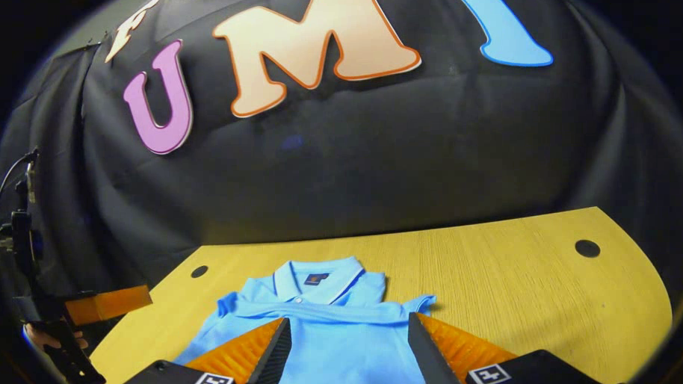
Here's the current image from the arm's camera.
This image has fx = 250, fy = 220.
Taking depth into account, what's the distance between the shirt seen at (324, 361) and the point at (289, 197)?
355 millimetres.
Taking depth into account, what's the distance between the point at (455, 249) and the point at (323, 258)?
244 millimetres.
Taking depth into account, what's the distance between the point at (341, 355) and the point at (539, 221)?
442 millimetres.
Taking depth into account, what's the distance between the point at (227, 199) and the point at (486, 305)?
548 millimetres.
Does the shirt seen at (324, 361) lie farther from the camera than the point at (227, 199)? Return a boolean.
False
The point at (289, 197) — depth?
483 millimetres.
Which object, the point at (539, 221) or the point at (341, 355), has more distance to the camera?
The point at (539, 221).
